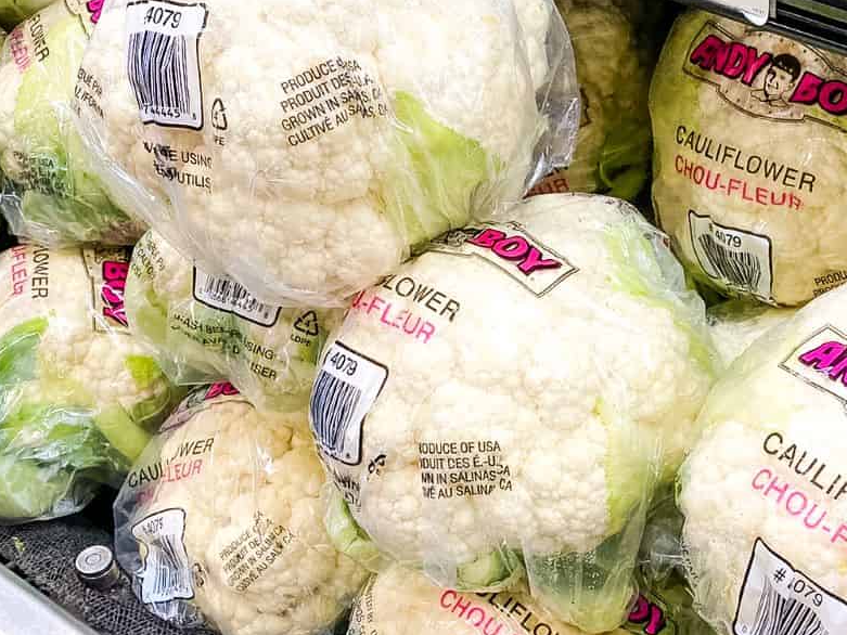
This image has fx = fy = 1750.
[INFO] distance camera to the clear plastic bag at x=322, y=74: 600 mm
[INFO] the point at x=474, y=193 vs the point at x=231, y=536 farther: the point at x=231, y=536
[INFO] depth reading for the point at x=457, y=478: 633 mm
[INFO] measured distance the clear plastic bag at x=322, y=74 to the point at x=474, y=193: 79 mm
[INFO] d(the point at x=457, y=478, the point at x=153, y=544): 232 mm
